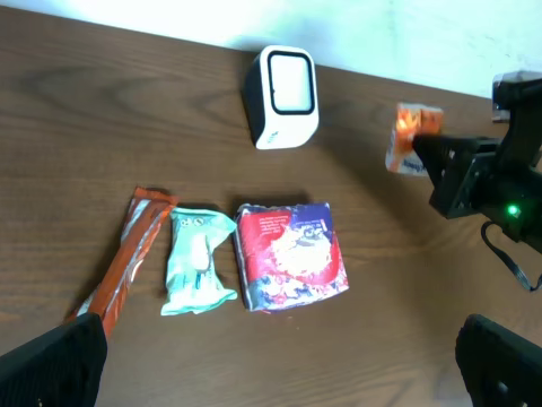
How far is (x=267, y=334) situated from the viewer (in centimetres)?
45.9

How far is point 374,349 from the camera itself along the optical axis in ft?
1.724

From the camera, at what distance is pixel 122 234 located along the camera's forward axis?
1.360 ft

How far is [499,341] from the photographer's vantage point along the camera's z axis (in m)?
0.076

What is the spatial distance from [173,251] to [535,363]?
1.241 feet

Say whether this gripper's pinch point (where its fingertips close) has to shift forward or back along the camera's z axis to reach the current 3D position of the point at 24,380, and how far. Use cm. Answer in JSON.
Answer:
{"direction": "back", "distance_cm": 2.7}

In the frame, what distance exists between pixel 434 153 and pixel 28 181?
1.387 feet

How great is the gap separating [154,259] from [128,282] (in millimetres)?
40

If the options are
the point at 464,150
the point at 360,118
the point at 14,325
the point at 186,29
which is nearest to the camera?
the point at 464,150

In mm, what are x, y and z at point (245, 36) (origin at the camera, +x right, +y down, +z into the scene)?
(-37, -248, 546)

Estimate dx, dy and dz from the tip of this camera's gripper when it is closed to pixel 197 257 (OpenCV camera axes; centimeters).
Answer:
(-8.3, 2.5, 31.1)

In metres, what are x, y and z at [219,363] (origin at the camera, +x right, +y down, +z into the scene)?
(-0.059, 0.184, 0.423)

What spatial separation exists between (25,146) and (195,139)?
0.191 meters

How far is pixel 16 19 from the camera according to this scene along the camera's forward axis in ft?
1.410

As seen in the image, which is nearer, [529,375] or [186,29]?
[529,375]

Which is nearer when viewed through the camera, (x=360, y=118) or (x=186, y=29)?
(x=186, y=29)

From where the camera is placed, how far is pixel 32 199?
385 mm

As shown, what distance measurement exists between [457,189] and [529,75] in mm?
107

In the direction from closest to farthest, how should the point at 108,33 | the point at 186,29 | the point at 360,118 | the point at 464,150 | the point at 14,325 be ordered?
the point at 464,150 → the point at 14,325 → the point at 108,33 → the point at 186,29 → the point at 360,118

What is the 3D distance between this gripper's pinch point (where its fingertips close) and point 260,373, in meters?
0.386

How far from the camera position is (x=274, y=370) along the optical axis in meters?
0.450

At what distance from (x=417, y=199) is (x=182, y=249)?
0.450m

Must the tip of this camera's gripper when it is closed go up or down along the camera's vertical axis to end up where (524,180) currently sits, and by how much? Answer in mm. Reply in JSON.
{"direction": "up", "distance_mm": 53}

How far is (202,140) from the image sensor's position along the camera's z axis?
19.53 inches

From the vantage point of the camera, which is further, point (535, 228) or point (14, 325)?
point (14, 325)

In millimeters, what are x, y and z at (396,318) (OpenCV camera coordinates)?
(196, 178, 563)

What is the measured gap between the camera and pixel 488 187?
1.037 feet
